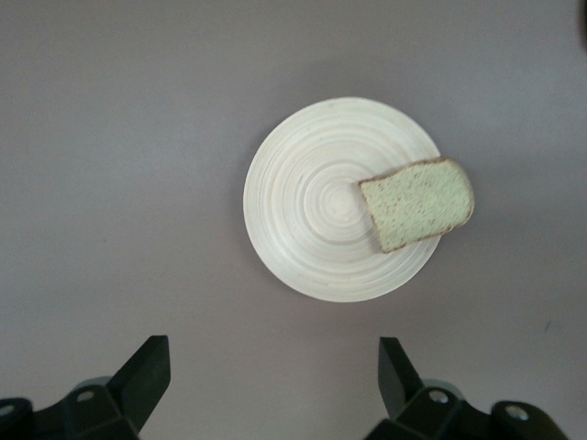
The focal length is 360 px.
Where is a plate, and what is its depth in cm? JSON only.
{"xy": [312, 221], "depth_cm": 55.8}
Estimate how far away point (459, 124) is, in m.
0.542
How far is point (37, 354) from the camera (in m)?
0.614
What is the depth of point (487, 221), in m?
0.566
